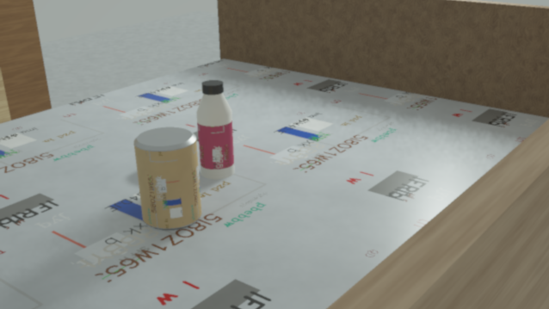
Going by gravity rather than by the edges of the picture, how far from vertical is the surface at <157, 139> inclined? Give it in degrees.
90
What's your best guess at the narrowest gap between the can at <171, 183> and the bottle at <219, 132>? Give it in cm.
8.8
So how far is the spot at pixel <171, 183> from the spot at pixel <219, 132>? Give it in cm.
16.2
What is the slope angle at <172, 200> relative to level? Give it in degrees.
90
